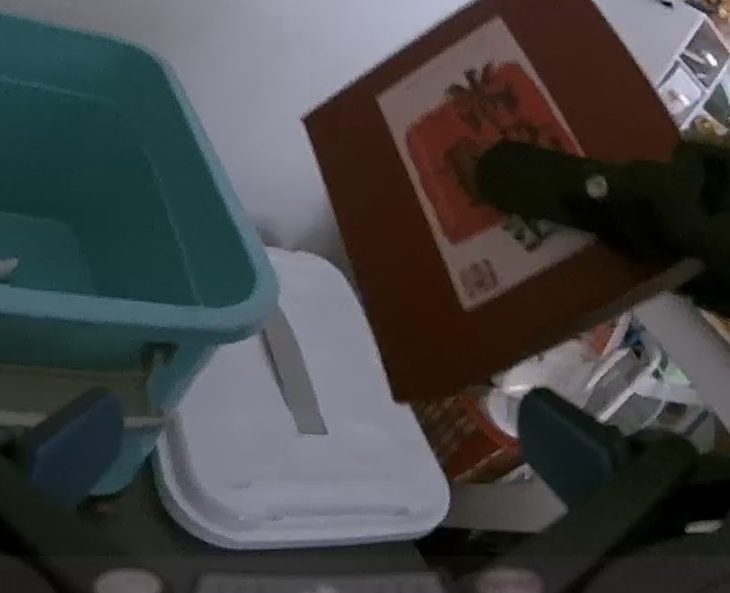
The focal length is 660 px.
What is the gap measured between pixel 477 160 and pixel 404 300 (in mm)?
48

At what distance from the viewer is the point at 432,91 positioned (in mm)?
200

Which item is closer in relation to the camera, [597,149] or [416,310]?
[597,149]

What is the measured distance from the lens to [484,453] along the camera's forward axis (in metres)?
0.504

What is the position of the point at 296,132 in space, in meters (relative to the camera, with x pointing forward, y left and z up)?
(0.578, 0.063, 0.151)

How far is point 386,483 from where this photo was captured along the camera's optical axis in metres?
0.407

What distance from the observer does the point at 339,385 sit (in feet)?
1.516

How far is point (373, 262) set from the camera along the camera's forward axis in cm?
20.5

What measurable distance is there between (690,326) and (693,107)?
0.233 meters

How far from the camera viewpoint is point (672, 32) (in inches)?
18.75

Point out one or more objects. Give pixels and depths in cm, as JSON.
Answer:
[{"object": "teal bin", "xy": [203, 317], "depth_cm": 23.0}, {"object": "white lidded container", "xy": [308, 448], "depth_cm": 39.7}]

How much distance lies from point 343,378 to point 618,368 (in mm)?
501

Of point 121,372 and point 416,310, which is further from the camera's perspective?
point 121,372

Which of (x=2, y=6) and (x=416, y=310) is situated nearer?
(x=416, y=310)

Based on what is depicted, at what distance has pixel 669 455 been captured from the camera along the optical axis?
0.301 ft

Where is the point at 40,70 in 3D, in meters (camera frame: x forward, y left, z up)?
(0.378, 0.219, 0.151)

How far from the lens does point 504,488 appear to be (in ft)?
1.723

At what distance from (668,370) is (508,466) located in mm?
400
